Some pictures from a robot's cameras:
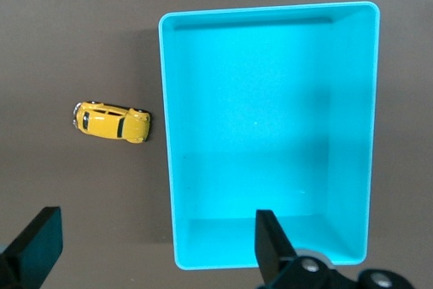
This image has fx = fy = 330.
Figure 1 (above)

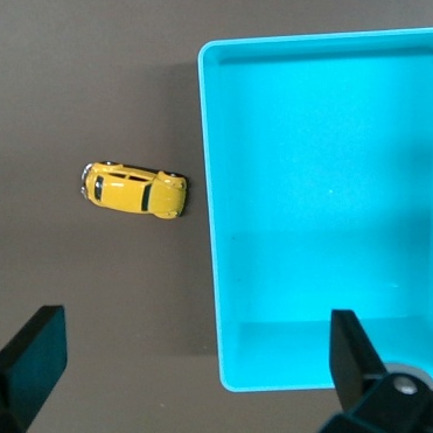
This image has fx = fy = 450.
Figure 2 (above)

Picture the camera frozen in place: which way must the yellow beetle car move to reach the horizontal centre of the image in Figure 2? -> right
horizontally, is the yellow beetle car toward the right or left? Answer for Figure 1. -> left
